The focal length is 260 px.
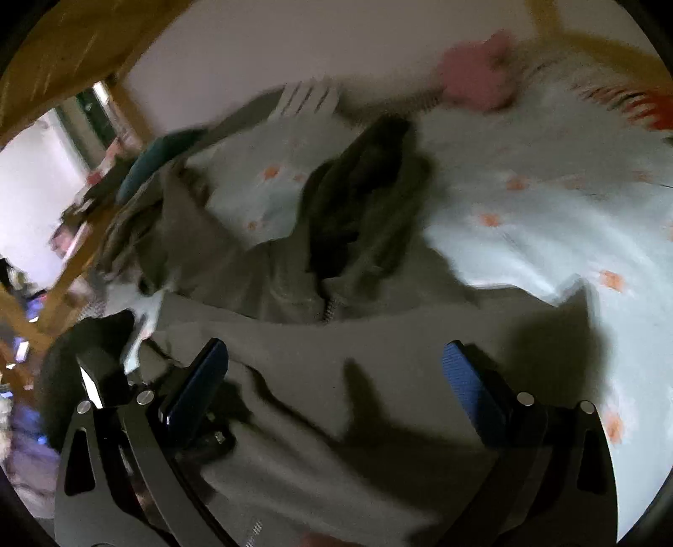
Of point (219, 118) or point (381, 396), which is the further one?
point (219, 118)

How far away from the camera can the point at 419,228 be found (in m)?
0.270

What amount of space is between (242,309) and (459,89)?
0.693 meters

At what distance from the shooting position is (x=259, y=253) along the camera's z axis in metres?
0.365

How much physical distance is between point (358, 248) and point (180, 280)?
31.7 cm

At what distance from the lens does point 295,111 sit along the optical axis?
23.74 inches

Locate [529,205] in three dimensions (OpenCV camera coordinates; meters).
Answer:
(0.222, -0.080, 0.232)

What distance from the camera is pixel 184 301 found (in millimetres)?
341

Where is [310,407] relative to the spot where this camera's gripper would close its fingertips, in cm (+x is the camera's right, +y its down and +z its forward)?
(-2.2, 7.3, 6.5)

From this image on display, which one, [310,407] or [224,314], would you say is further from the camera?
[224,314]

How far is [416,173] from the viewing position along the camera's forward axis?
0.299 meters

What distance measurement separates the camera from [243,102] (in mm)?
879

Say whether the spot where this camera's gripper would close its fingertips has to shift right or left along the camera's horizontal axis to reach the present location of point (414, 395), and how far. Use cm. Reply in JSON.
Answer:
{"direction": "right", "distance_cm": 5.6}

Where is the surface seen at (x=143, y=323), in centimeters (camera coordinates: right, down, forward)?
(-38.3, 9.6, 40.6)

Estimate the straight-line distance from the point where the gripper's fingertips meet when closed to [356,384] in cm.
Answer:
8.4

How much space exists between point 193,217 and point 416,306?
1.302 feet

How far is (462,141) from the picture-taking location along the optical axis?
374mm

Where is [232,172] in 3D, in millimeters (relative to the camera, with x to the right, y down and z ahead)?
(-195, -193, 437)

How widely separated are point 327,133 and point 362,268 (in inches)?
14.46

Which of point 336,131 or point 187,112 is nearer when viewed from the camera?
point 336,131

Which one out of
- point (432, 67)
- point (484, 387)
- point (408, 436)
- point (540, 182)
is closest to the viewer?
point (484, 387)

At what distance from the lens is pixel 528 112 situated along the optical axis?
0.357m

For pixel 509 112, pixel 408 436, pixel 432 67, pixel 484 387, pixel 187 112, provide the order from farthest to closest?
pixel 187 112 → pixel 432 67 → pixel 509 112 → pixel 408 436 → pixel 484 387

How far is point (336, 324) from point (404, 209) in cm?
14.4

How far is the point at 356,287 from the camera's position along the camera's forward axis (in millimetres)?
258

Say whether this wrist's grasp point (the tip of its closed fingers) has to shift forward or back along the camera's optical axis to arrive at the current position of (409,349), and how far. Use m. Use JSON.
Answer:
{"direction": "forward", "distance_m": 0.065}

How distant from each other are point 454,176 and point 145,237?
62.6 centimetres
